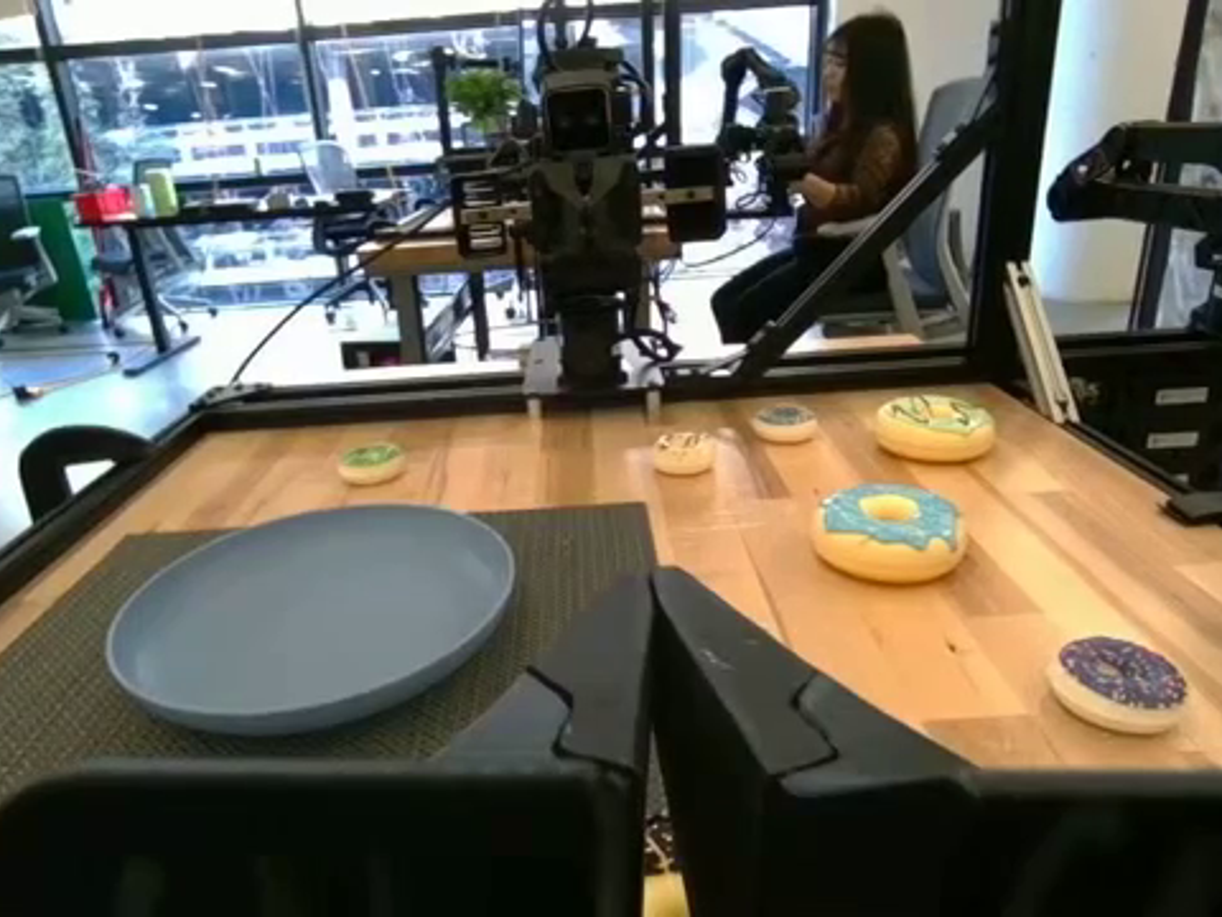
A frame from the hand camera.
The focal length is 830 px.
Query: Quick one: is the white donut at (933,429) under 3.2 centimeters wide? Write 1 for yes and 0 for no.
Result: 0
Query: Which is nearer to the camera, would you say: the small purple donut at (1113,666) or the white donut at (933,429)? Tell me briefly.
Result: The small purple donut is closer to the camera.
